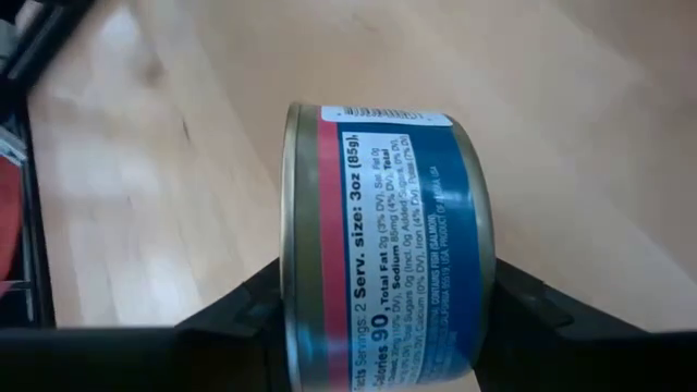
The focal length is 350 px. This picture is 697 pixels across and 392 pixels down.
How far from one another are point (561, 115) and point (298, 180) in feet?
0.486

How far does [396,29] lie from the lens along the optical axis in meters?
0.218

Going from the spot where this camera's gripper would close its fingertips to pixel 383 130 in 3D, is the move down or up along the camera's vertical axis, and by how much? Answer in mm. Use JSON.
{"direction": "up", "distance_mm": 34}

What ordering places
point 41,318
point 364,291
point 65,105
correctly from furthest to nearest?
point 65,105, point 41,318, point 364,291

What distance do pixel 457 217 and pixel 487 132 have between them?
0.403ft

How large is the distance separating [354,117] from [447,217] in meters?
0.033

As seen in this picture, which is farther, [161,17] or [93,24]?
[93,24]

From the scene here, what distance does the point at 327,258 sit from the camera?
69 millimetres

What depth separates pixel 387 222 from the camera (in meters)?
0.072

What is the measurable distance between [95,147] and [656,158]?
0.468m

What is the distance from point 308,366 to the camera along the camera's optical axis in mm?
73

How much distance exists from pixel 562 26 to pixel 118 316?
0.384 metres

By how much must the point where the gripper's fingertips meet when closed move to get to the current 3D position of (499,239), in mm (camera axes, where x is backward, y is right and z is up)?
(-61, 63, -2)

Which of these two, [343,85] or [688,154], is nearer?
[688,154]

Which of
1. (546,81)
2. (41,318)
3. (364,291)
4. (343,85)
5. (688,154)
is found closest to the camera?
(364,291)

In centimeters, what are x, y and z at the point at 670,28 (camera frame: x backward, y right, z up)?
(-15.1, 13.8, 7.2)

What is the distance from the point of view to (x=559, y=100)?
0.547 ft

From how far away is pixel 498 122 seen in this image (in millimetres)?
179

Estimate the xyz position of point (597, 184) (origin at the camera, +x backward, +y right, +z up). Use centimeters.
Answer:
(-15.4, 10.9, 0.5)

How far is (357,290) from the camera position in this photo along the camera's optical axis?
69 millimetres

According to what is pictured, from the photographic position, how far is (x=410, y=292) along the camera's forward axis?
7.1 centimetres

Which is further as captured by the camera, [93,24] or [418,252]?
[93,24]

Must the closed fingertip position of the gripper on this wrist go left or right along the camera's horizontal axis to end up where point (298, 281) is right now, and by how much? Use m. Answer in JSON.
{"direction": "left", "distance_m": 0.020}

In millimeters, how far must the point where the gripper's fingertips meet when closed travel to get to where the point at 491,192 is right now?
92

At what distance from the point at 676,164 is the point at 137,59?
443mm

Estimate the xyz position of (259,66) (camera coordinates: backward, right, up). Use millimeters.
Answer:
(-274, -68, 101)

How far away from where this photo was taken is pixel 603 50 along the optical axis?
0.161 metres
